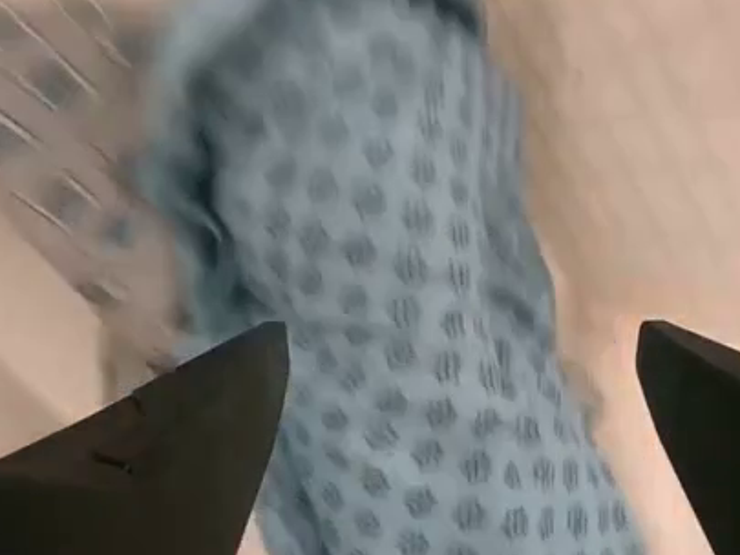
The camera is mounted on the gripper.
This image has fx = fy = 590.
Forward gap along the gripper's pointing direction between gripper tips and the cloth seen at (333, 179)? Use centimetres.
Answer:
7.2
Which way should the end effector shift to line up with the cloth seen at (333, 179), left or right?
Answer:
left
